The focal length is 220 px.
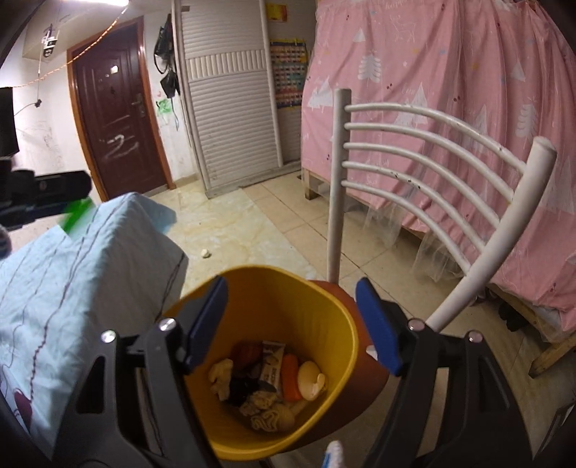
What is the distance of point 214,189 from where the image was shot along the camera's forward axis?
1.873 metres

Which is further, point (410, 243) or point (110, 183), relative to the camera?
point (110, 183)

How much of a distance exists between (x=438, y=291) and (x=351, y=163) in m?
0.916

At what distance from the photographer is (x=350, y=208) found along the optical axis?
1.451 m

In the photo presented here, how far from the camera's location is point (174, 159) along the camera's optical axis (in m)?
2.081

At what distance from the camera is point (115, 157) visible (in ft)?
5.619

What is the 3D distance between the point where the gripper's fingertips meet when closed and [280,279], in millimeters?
159

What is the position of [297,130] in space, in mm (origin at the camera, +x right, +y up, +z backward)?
(56, 943, -2032)

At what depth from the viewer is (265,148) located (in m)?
1.925

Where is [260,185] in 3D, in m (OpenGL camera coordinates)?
(-0.288, 0.385, -2.002)

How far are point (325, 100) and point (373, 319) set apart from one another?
134.9 centimetres

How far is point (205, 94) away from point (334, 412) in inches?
75.36

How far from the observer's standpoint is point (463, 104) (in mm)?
600

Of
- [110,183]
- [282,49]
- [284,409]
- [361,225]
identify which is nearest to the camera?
[284,409]

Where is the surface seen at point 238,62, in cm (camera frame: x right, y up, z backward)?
(-43.3, 133.0, -138.6)

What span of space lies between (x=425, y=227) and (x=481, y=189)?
0.318 m

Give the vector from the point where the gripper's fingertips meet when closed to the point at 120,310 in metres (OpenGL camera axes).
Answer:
(-0.170, -0.046, -0.029)

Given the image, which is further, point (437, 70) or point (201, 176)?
point (201, 176)

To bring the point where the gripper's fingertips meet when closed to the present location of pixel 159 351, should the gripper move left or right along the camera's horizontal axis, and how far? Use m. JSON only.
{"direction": "left", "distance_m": 0.045}

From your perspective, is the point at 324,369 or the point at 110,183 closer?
the point at 324,369

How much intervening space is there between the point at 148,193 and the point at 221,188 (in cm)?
99.9

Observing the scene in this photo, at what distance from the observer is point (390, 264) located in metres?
1.090

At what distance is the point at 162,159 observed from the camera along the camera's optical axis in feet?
6.512

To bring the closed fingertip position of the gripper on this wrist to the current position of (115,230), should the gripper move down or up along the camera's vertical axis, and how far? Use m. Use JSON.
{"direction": "up", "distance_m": 0.033}

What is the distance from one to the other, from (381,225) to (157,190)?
7.466 feet

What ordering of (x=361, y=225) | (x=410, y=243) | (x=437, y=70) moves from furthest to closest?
(x=361, y=225) > (x=410, y=243) > (x=437, y=70)

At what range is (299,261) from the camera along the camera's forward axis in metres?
1.197
